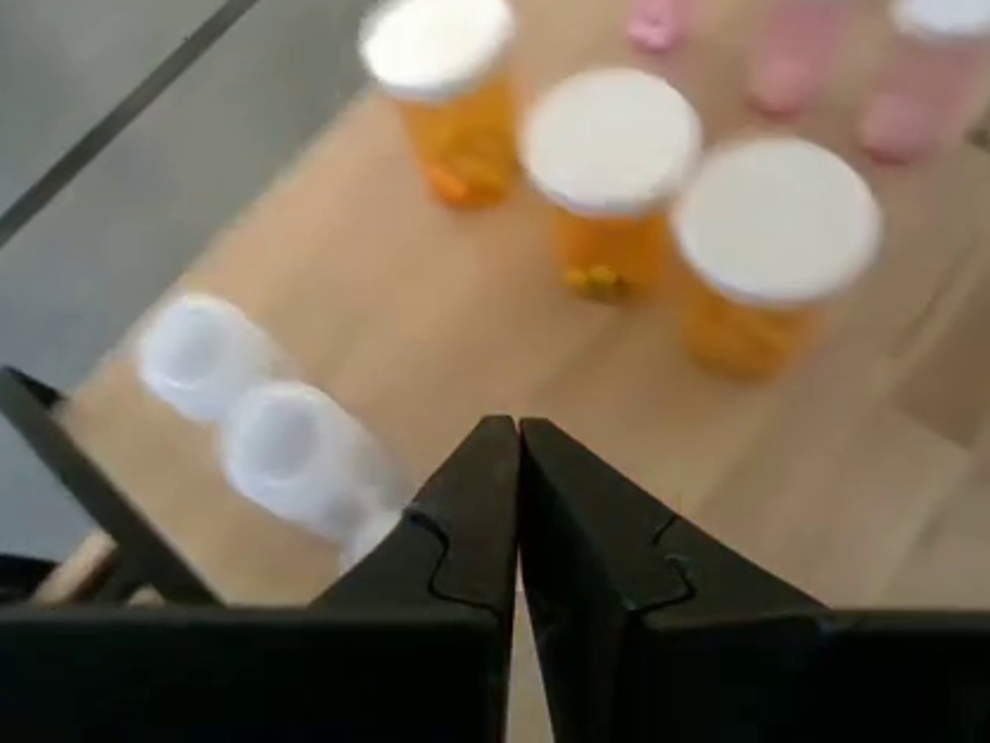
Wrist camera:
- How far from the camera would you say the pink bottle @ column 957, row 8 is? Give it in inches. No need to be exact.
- About 8 in from the camera.
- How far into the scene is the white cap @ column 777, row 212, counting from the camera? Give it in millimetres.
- Approximately 184 mm.
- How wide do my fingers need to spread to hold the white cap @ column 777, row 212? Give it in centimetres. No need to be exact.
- Roughly 5 cm.
